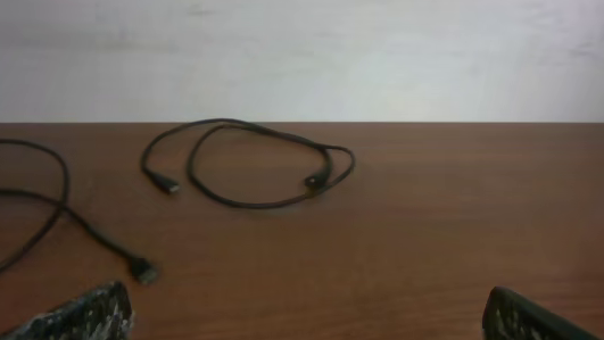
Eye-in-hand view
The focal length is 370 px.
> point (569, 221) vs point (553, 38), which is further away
Point (553, 38).
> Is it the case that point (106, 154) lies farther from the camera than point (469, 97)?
No.
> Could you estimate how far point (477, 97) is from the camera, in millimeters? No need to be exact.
About 653 mm.
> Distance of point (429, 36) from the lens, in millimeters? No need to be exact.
About 590 mm.
